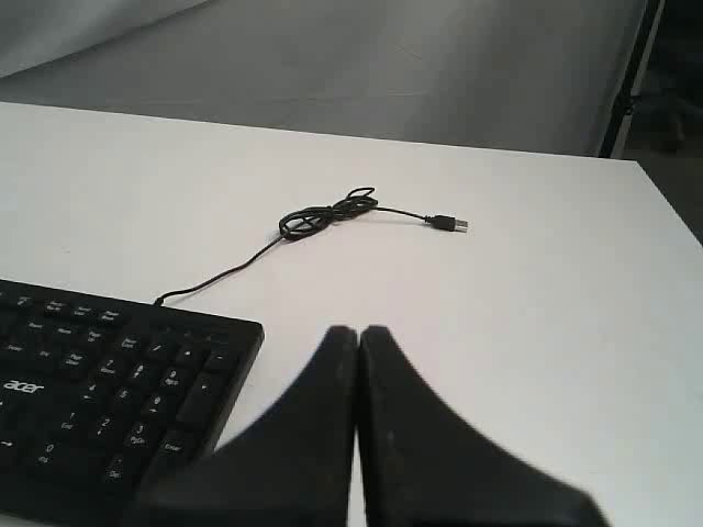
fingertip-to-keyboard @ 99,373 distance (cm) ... 23
